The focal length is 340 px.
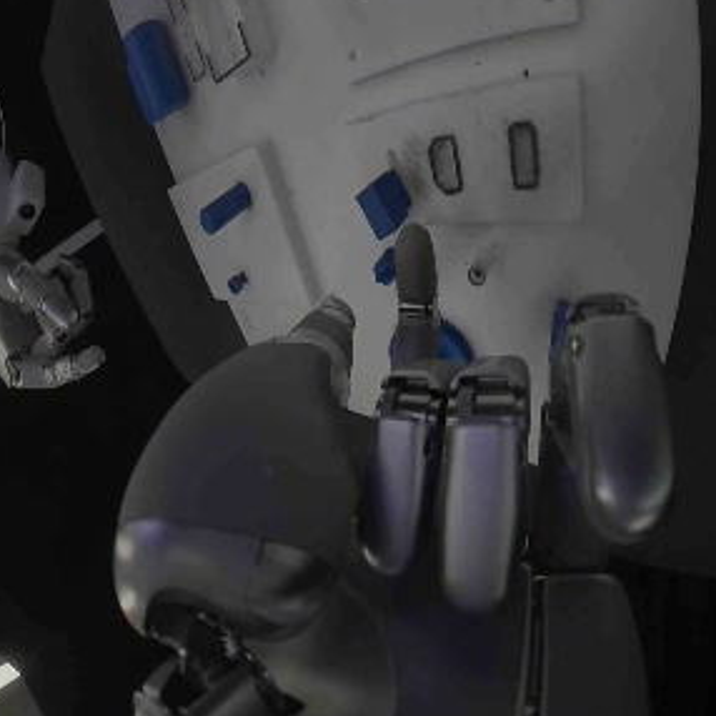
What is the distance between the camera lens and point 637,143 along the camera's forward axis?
9.8 cm

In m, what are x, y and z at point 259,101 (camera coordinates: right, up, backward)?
(-0.063, 0.130, -0.186)

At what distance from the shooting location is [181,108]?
22.3 centimetres

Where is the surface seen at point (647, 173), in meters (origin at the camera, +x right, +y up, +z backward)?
(0.120, 0.058, -0.102)

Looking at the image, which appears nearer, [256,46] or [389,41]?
[389,41]

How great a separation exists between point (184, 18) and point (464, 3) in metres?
0.180

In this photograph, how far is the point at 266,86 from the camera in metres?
0.177

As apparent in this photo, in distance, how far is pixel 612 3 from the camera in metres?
0.076

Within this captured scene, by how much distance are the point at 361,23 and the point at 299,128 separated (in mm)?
71

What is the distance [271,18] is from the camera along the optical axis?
149mm

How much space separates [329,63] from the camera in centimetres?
15.1

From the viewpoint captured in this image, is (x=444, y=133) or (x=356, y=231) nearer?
(x=444, y=133)

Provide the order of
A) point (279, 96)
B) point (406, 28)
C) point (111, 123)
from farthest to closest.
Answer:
point (111, 123) > point (279, 96) > point (406, 28)

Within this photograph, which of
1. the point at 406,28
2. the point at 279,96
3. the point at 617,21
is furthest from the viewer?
the point at 279,96

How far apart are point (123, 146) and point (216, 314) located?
202 millimetres

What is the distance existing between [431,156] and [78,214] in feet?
4.487

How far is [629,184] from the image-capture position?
0.108m

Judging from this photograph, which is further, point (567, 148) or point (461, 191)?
point (461, 191)

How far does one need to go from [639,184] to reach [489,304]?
9.4 cm

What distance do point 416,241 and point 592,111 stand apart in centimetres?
8.7

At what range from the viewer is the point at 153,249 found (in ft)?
1.309

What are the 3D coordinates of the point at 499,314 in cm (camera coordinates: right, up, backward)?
(8.0, 1.9, -18.2)

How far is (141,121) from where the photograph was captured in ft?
0.884
